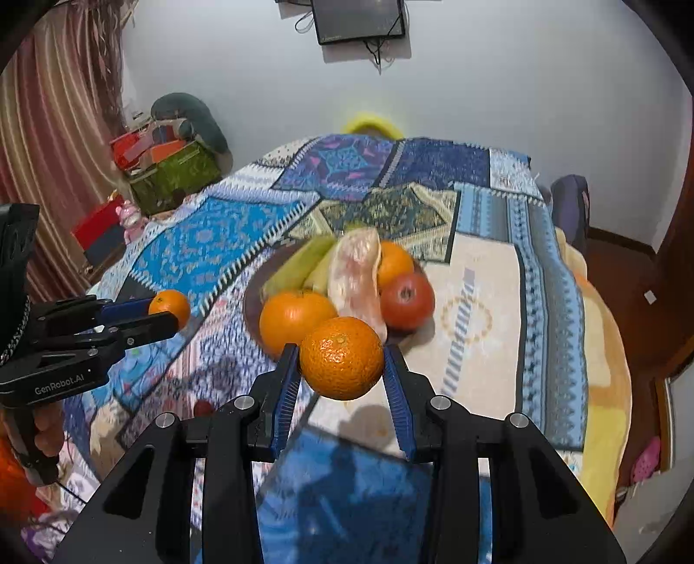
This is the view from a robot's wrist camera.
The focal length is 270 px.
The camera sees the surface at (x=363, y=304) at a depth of 0.236 meters.
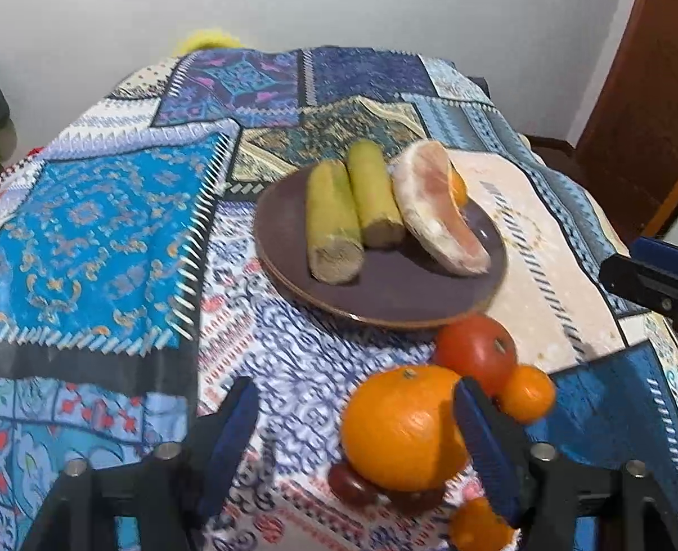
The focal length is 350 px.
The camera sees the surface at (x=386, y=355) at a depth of 0.206 meters.
